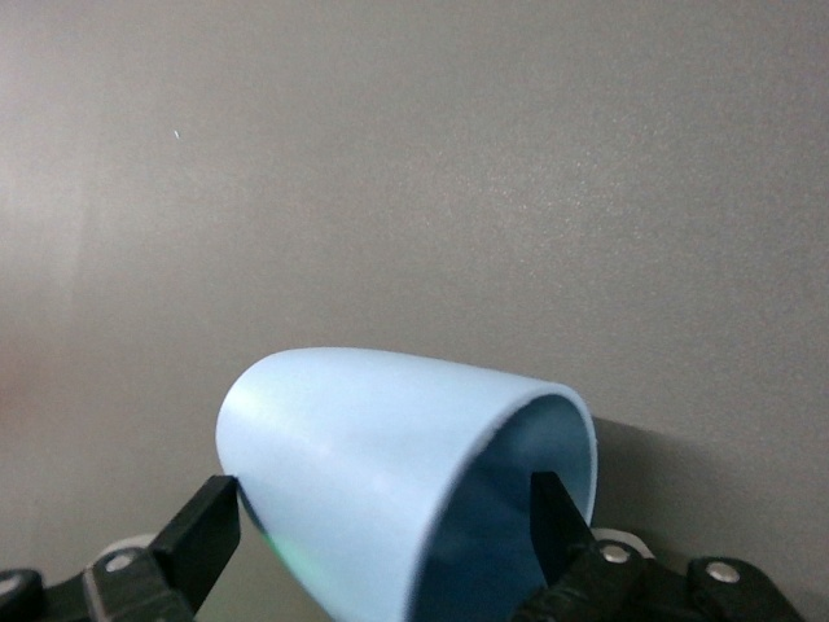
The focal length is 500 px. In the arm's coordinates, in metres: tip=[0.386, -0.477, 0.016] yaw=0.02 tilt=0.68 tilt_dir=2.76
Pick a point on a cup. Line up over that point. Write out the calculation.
Cup: at (376, 441)
Where the gripper would land: (387, 506)
Offset right in the image ≈ 0.035 m (measured parallel to the ground, though from here the point appears left of the landing spot)
Offset up in the image ≈ 0.025 m
Image right, in the arm's axes = (cos(yaw), sin(yaw)) = (cos(0.02), sin(0.02)) = (1.000, 0.020)
Image up, in the arm's axes = (-sin(yaw), cos(yaw)) = (-0.020, 1.000)
Move = offset right * image right + offset up * image up = 0.035 * (1.000, 0.020) + 0.025 * (-0.020, 1.000) = (0.035, 0.026) m
Target = tip + move = (0.386, -0.477) + (0.035, 0.026) = (0.421, -0.451) m
Distance to move = sqrt(0.035^2 + 0.026^2) = 0.044 m
Lined up before moving (within 0.02 m)? 0.044 >= 0.02, so no
